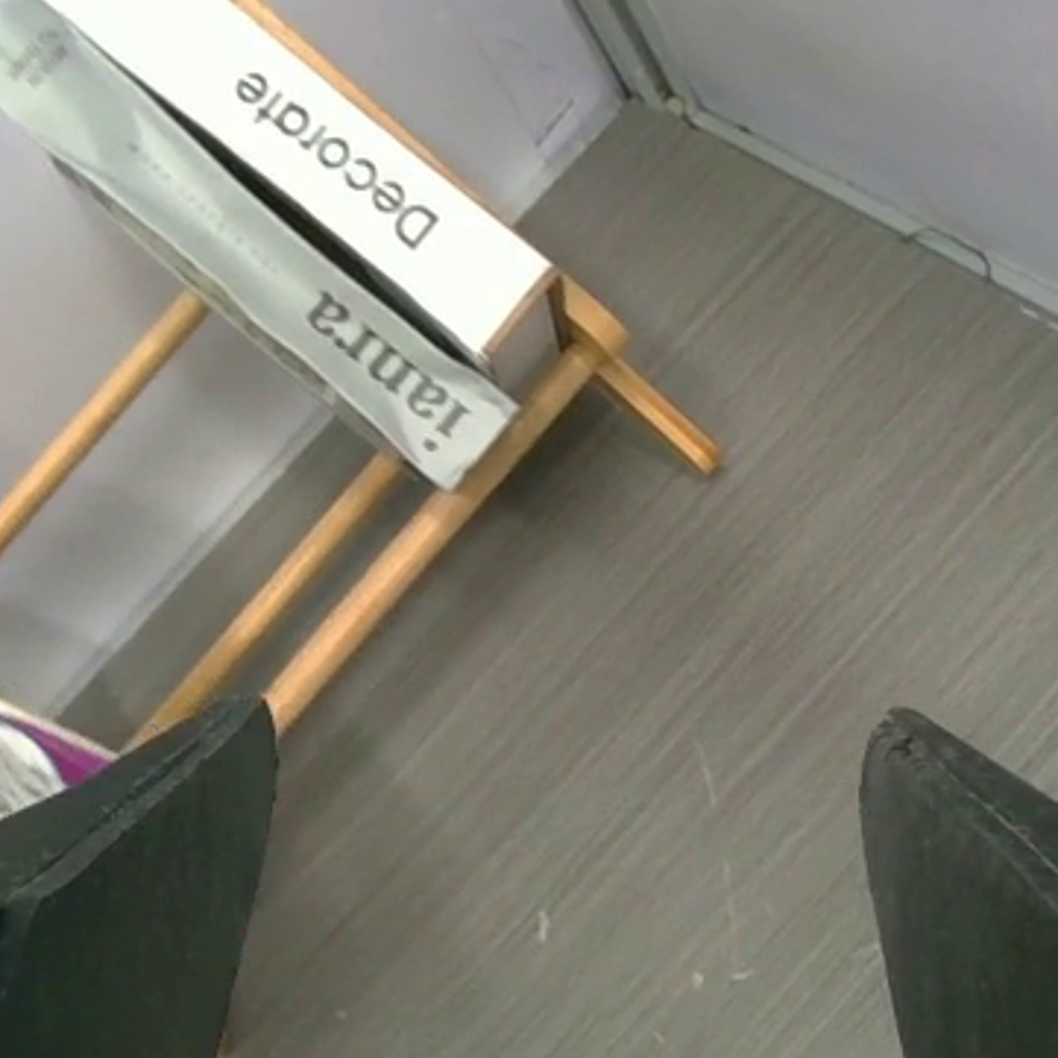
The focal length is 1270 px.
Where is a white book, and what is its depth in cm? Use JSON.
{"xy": [441, 253], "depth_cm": 42.7}
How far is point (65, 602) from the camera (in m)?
0.698
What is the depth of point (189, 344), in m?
0.660
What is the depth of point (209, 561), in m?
0.702
